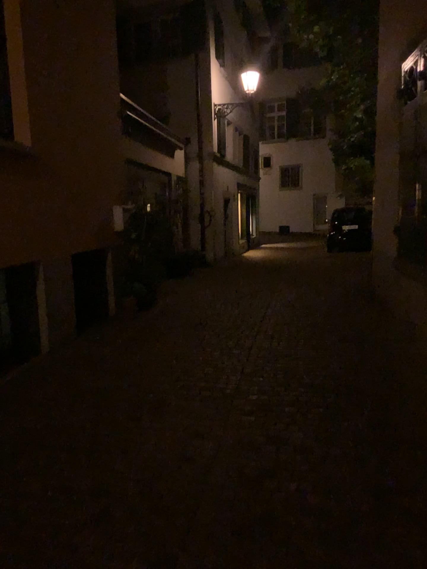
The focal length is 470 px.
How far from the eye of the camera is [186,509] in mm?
2385

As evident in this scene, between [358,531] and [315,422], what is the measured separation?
3.69 ft

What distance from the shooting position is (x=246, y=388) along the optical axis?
3.92m

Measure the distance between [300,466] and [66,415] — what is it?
5.61 ft

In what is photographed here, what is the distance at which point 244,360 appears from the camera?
184 inches

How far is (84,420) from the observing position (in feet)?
11.0

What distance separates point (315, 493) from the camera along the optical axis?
247 centimetres

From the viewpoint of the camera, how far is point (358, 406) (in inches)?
137

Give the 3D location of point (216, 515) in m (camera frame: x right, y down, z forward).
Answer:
(0.02, 1.17, 2.33)

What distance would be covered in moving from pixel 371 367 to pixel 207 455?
6.88 ft

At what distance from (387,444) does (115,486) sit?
1.65 meters

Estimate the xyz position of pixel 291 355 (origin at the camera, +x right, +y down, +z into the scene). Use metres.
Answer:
(0.79, 0.78, 4.77)

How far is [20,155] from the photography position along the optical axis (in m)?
4.33

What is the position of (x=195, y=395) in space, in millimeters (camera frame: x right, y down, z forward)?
(-135, 942, 3789)

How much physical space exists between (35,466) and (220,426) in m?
1.20

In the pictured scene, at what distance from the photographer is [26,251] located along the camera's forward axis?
4.50 meters

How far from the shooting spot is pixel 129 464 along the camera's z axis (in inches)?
109
